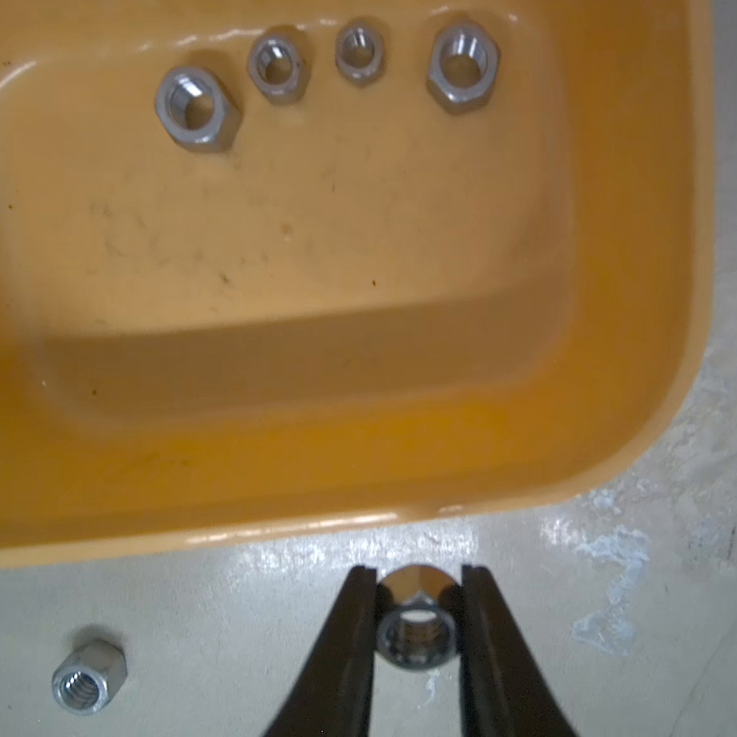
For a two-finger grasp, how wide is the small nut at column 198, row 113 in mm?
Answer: 24
